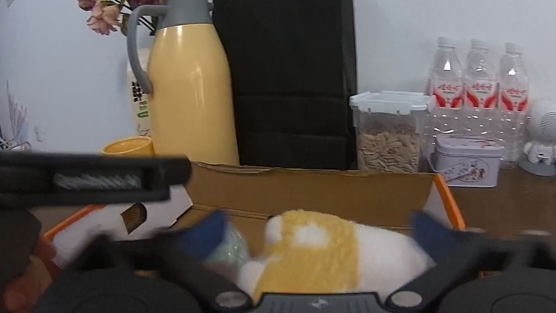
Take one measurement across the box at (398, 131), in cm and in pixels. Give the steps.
Actual size: about 10.4 cm
Edges: (355, 130), (424, 133)
Apparent size = sqrt((424 - 355)^2 + (133 - 130)^2) = 69 px
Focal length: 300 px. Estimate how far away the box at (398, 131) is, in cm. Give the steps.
Distance = focal length * actual size / apparent size = 300 * 10.4 / 69 = 45.2 cm
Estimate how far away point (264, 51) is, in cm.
48.2
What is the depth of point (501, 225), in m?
0.310
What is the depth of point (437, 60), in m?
0.491
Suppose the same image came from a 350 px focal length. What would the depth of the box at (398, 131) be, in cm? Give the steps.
Distance = focal length * actual size / apparent size = 350 * 10.4 / 69 = 52.8 cm
